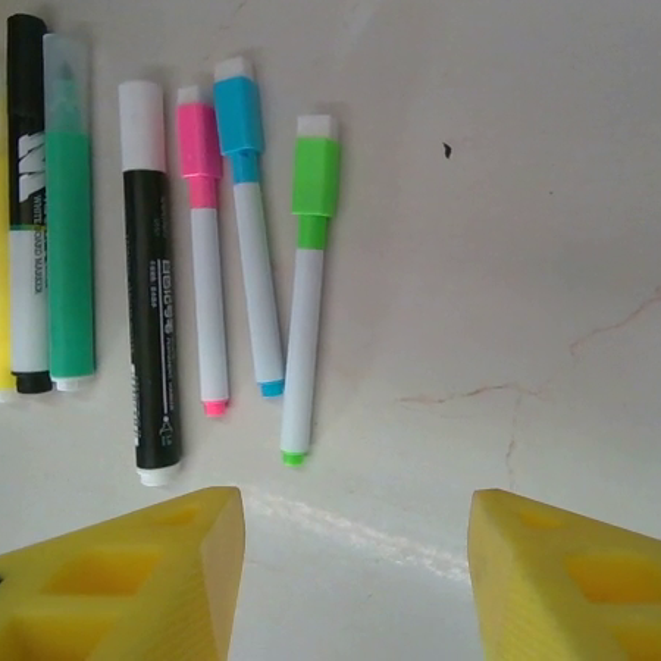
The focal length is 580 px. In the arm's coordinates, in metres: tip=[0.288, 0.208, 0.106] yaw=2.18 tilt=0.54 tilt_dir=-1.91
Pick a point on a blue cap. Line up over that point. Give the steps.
Blue cap: pixel (238, 110)
Where the gripper would land: (452, 406)
Gap right in the image ≈ -0.070 m
Gap up in the image ≈ 0.096 m
Image right, in the arm's axes = (cos(yaw), sin(yaw)) = (cos(2.18), sin(2.18)) = (-0.572, 0.820)
Image up, in the arm's axes = (-sin(yaw), cos(yaw)) = (-0.820, -0.572)
Move = gap right × image right + gap up × image up = -0.070 × (-0.572, 0.820) + 0.096 × (-0.820, -0.572) = (-0.039, -0.112) m
Target = tip + move = (0.288, 0.208) + (-0.039, -0.112) = (0.249, 0.096) m
Length of the move = √((-0.039)² + (-0.112)²) = 0.119 m
Already lined up (within 0.02 m)? 0.119 ≥ 0.02, so no
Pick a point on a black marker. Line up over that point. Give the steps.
Black marker: pixel (147, 293)
Where the gripper would land: (452, 406)
Gap right in the image ≈ -0.105 m
Gap up in the image ≈ 0.035 m
Image right, in the arm's axes = (cos(yaw), sin(yaw)) = (cos(2.18), sin(2.18)) = (-0.572, 0.820)
Image up, in the arm's axes = (-sin(yaw), cos(yaw)) = (-0.820, -0.572)
Move = gap right × image right + gap up × image up = -0.105 × (-0.572, 0.820) + 0.035 × (-0.820, -0.572) = (0.031, -0.106) m
Target = tip + move = (0.288, 0.208) + (0.031, -0.106) = (0.319, 0.102) m
Length of the move = √(0.031² + (-0.106)²) = 0.110 m
Already lined up (within 0.02 m)? 0.110 ≥ 0.02, so no
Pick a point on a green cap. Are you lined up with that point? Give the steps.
Green cap: pixel (316, 172)
Where the gripper would land: (452, 406)
Gap right in the image ≈ -0.041 m
Gap up in the image ≈ 0.074 m
Image right, in the arm's axes = (cos(yaw), sin(yaw)) = (cos(2.18), sin(2.18)) = (-0.572, 0.820)
Image up, in the arm's axes = (-sin(yaw), cos(yaw)) = (-0.820, -0.572)
Move = gap right × image right + gap up × image up = -0.041 × (-0.572, 0.820) + 0.074 × (-0.820, -0.572) = (-0.037, -0.076) m
Target = tip + move = (0.288, 0.208) + (-0.037, -0.076) = (0.251, 0.132) m
Length of the move = √((-0.037)² + (-0.076)²) = 0.085 m
Lined up (within 0.02 m)? 0.085 ≥ 0.02, so no
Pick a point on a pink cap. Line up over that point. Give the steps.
Pink cap: pixel (197, 140)
Where the gripper would land: (452, 406)
Gap right in the image ≈ -0.084 m
Gap up in the image ≈ 0.087 m
Image right, in the arm's axes = (cos(yaw), sin(yaw)) = (cos(2.18), sin(2.18)) = (-0.572, 0.820)
Image up, in the arm's axes = (-sin(yaw), cos(yaw)) = (-0.820, -0.572)
Move = gap right × image right + gap up × image up = -0.084 × (-0.572, 0.820) + 0.087 × (-0.820, -0.572) = (-0.023, -0.119) m
Target = tip + move = (0.288, 0.208) + (-0.023, -0.119) = (0.265, 0.089) m
Length of the move = √((-0.023)² + (-0.119)²) = 0.121 m
Already lined up (within 0.02 m)? 0.121 ≥ 0.02, so no
